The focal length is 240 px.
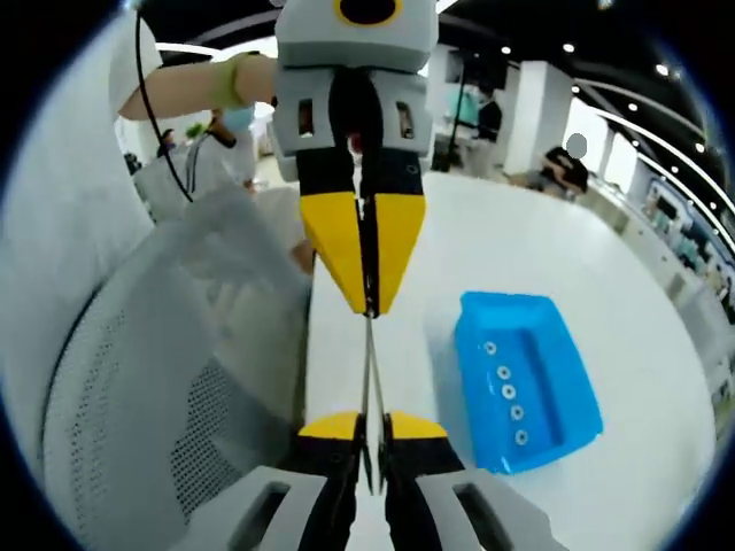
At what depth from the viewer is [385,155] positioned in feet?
0.30

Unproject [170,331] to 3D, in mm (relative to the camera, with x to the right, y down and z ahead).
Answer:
(-164, 31, 148)

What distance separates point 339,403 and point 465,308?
0.475ft

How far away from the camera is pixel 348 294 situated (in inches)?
3.45

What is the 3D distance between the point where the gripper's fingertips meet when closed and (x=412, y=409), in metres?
0.09

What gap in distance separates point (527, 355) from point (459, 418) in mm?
117

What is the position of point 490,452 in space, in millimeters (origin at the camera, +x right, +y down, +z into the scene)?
(90, 119, 137)

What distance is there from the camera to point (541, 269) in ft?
1.17

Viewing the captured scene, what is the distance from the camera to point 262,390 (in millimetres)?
205

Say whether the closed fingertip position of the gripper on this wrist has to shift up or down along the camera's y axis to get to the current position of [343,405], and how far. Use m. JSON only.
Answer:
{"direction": "down", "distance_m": 0.036}

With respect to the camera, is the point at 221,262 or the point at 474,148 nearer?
the point at 221,262

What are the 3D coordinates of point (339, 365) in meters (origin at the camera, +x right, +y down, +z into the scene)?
(-0.030, 0.069, 0.223)

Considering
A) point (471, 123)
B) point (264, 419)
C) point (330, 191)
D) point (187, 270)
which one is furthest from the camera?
point (471, 123)

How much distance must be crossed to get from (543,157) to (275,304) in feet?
8.68

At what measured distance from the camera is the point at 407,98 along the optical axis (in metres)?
0.09

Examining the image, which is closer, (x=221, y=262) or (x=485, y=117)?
(x=221, y=262)

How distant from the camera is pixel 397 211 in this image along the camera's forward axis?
3.53 inches

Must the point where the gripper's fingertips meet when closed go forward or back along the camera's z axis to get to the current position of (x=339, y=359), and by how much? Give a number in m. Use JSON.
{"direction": "forward", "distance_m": 0.102}

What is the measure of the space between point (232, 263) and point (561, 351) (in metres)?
0.35

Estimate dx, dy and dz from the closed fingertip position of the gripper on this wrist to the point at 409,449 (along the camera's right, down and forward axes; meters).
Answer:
(0.009, -0.009, -0.055)

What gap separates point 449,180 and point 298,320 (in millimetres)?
613

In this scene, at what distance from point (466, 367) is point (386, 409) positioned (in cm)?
8.4

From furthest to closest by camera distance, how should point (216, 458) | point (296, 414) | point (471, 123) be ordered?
point (471, 123) → point (296, 414) → point (216, 458)

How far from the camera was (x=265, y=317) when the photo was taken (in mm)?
242

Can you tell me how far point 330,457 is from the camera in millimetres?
63

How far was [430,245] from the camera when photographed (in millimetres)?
377

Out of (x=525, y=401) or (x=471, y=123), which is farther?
(x=471, y=123)
